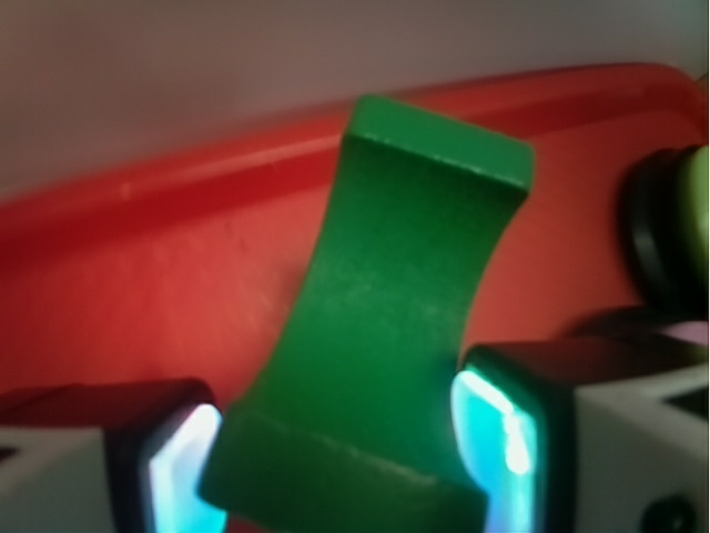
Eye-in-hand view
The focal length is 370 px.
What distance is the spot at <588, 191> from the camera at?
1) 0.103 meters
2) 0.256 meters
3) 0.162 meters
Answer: 3
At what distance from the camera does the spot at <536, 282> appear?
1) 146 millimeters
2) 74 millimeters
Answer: 1
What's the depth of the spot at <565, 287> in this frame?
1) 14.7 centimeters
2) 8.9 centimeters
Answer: 1
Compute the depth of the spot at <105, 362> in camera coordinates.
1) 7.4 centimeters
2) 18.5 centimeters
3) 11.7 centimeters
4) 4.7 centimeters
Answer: 3
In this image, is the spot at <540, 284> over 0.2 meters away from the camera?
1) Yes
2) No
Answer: 2
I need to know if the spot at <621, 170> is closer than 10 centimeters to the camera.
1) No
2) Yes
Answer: 1
